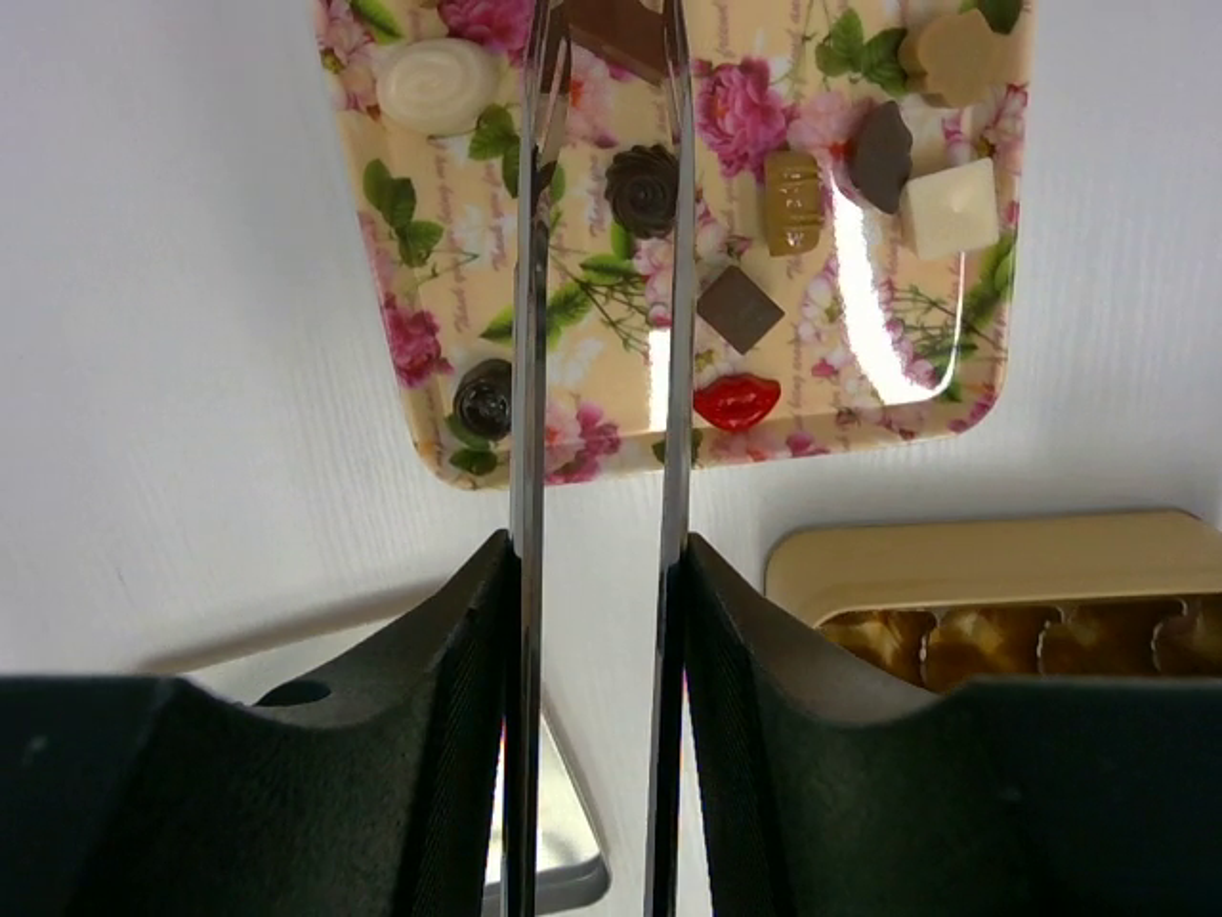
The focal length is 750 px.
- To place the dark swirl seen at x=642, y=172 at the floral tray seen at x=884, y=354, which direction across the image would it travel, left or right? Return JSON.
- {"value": "right"}
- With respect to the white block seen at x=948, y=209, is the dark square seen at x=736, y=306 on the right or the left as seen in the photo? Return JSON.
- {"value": "left"}
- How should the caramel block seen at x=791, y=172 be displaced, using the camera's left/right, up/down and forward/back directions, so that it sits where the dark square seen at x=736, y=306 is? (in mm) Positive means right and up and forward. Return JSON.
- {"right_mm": -14, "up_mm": -38, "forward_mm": 17}
